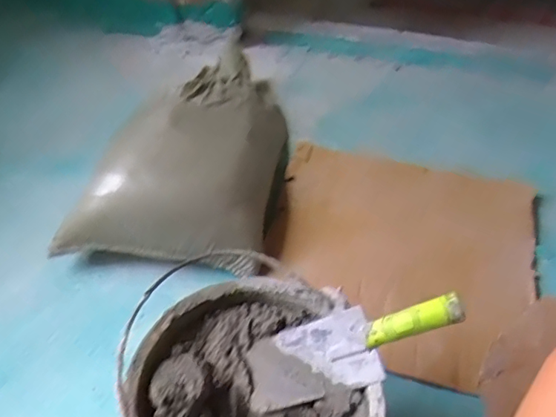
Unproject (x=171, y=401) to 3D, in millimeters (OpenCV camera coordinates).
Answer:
(-131, 239, 627)

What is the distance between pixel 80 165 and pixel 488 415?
0.99 metres

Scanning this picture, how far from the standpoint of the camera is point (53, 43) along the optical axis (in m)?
1.19

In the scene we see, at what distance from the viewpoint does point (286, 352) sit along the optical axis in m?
0.68

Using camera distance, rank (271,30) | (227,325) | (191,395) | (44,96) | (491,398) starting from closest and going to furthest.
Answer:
(191,395)
(227,325)
(491,398)
(44,96)
(271,30)

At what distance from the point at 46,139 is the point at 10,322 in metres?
0.50

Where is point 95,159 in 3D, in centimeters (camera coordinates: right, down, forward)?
(-42.4, -11.5, 117.4)

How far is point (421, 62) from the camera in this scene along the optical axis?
1.42m

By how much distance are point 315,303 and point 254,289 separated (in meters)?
0.09

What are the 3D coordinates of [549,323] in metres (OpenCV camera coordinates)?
(0.526, 0.223, 0.987)

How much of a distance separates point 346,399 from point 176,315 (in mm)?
246

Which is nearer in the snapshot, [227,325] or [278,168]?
[227,325]

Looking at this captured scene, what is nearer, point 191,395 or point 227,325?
point 191,395

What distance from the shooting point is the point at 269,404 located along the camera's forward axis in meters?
0.66

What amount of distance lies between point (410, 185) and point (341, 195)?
5.73 inches

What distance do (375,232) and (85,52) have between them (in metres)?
0.79

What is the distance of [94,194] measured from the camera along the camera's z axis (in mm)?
909

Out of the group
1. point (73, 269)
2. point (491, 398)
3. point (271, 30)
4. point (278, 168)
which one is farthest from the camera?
point (271, 30)

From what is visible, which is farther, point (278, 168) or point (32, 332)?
point (278, 168)

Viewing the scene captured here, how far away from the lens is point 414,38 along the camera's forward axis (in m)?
1.43

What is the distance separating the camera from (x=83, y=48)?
3.888 ft

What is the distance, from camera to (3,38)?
119.1 cm

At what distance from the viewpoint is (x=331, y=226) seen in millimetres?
1074
